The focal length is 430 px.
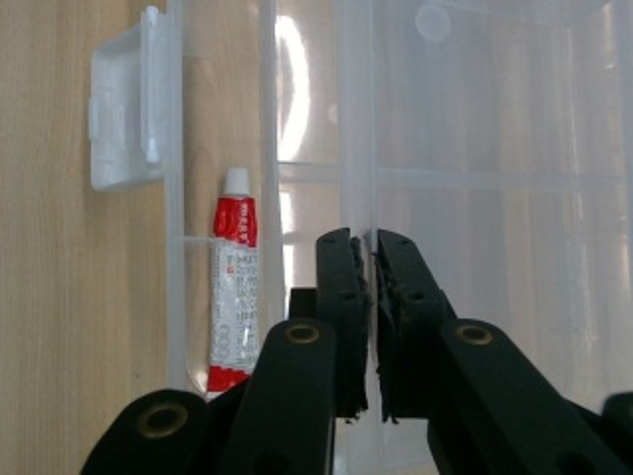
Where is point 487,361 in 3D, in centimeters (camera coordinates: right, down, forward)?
(2.6, 1.9, 6.4)

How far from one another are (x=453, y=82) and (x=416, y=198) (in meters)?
0.057

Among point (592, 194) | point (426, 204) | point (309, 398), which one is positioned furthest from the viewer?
point (592, 194)

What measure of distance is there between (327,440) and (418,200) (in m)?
0.145

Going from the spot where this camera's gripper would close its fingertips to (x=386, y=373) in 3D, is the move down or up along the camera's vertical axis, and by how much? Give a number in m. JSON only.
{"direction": "down", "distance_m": 0.020}

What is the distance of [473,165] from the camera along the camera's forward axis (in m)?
0.192

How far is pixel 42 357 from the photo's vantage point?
233mm

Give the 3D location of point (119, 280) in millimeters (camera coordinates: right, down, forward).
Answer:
(-113, 24, 248)

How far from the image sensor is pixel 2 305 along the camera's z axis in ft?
0.753

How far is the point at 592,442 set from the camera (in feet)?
0.160

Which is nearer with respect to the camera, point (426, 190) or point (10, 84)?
point (426, 190)

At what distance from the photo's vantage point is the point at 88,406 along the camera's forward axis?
0.781ft

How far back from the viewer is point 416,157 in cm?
18.5

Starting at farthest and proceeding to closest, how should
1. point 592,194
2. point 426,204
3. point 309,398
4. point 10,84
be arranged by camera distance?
point 10,84 → point 592,194 → point 426,204 → point 309,398

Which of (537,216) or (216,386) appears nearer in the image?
(537,216)

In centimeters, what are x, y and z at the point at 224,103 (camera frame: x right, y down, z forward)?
(-5.8, -8.4, 27.2)

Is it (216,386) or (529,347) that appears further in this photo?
(216,386)

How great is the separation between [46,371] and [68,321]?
0.028m

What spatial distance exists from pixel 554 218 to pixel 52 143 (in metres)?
0.269

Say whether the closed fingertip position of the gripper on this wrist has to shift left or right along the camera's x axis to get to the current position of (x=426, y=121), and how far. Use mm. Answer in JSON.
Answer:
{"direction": "right", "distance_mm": 37}

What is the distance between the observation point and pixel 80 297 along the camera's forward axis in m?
0.241

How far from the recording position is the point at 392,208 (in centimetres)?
18.1

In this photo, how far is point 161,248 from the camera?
25.5cm

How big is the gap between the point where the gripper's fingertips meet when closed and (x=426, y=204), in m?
0.084

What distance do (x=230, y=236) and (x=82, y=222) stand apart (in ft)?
0.272

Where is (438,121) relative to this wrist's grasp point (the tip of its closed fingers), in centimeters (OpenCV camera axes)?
(4.3, -5.8, 7.7)

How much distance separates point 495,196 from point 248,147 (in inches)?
6.04
